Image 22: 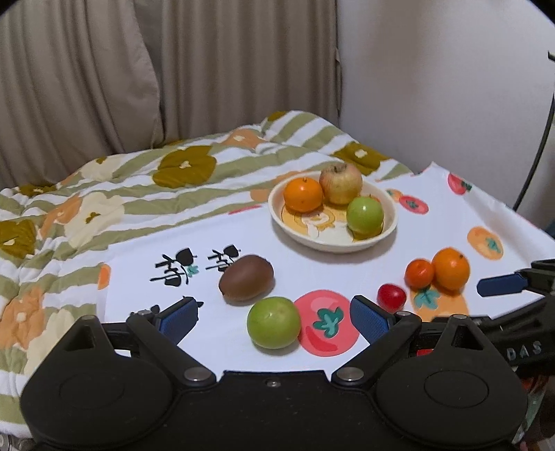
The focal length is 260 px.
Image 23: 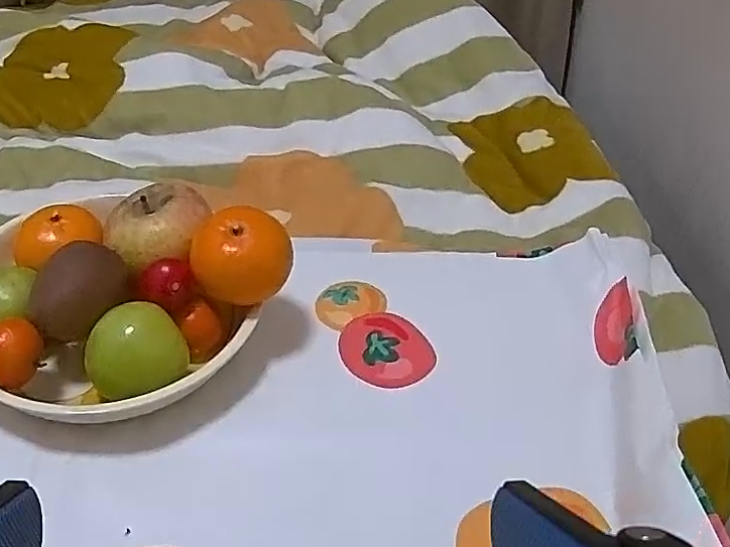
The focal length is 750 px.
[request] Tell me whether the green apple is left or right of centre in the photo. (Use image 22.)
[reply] Right.
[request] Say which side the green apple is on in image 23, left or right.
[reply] Left.
